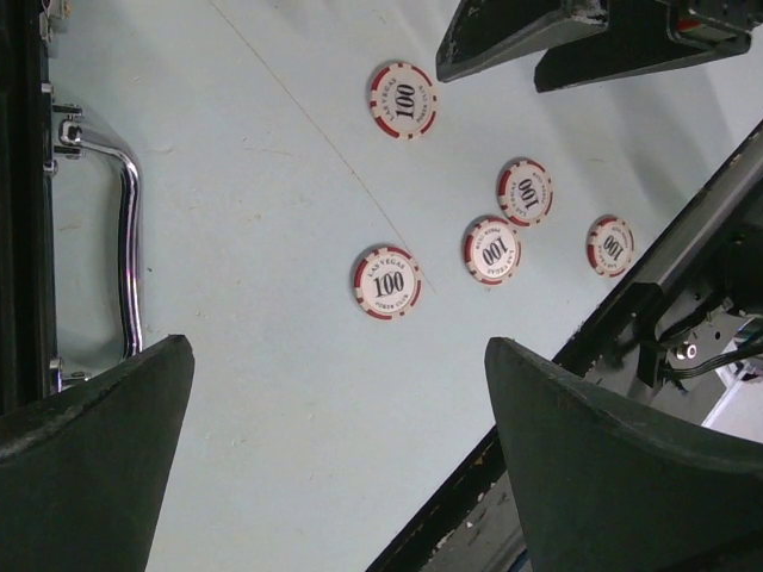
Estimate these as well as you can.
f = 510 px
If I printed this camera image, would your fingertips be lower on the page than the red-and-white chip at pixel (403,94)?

yes

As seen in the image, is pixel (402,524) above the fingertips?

no

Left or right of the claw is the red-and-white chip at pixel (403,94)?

right

